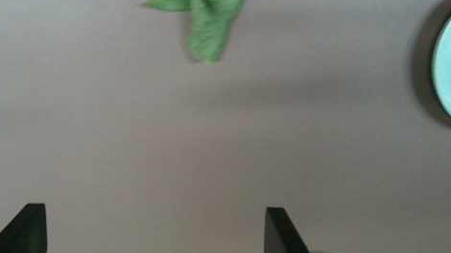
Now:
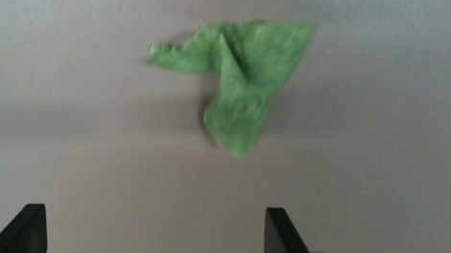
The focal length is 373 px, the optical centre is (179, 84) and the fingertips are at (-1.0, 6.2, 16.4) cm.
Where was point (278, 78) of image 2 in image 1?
[231, 8]
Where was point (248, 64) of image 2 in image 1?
[210, 1]
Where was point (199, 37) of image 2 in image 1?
out of view
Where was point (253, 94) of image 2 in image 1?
[216, 21]
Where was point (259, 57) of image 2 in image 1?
out of view
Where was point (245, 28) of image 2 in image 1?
out of view
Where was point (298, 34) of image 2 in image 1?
out of view
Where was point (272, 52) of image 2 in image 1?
out of view
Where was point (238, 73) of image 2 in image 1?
[204, 7]
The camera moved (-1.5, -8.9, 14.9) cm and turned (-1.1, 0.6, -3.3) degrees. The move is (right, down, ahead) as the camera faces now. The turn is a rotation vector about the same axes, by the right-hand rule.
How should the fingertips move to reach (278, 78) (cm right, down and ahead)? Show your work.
In image 1: (231, 8)
Lens distortion: small
With the camera's turn undone = (231, 8) rotated by (1.1, -0.6, 3.3) degrees = (232, 4)
Disparity in y = 4 − 78 = -74 px
Pixels from centre = 4 − 84 = -80 px
Depth = (focal length × move down − pixels from centre × move ahead) ÷ disparity = (373 × (-8.9) − (-80) × 14.9) ÷ (-74) = (-3319.7 − (-1192)) ÷ (-74) = -2127.7 ÷ (-74) = 28.8 cm
Right of the camera = (x − centre x) × depth ÷ focal length = (278 − 179) × 28.8 ÷ 373 = 7.6 cm
Down from the camera = (y − centre y) × depth ÷ focal length = (78 − 84) × 28.8 ÷ 373 = -0.5 cm
From the fingertips = (right, down, depth) − fingertips = (7.6, -0.5, 28.8) − (-1.0, 6.2, 16.4) = (8.6, -6.7, 12.4) cm
Would closing now pinch that exact spot? no
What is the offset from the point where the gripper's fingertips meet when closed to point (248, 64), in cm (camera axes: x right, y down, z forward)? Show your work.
In image 1: (210, 1)
Lens distortion: small
With the camera's turn undone = (210, 1) rotated by (1.1, -0.6, 3.3) degrees = (211, -5)
Disparity in y = -5 − 64 = -69 px
Pixels from centre = -5 − 84 = -89 px
Depth = (focal length × move down − pixels from centre × move ahead) ÷ disparity = (373 × (-8.9) − (-89) × 14.9) ÷ (-69) = (-3319.7 − (-1326.1)) ÷ (-69) = -1993.6 ÷ (-69) = 28.9 cm
Right of the camera = (x − centre x) × depth ÷ focal length = (248 − 179) × 28.9 ÷ 373 = 5.3 cm
Down from the camera = (y − centre y) × depth ÷ focal length = (64 − 84) × 28.9 ÷ 373 = -1.5 cm
From the fingertips = (right, down, depth) − fingertips = (5.3, -1.5, 28.9) − (-1.0, 6.2, 16.4) = (6.3, -7.7, 12.5) cm
Would closing now pinch that exact spot? no
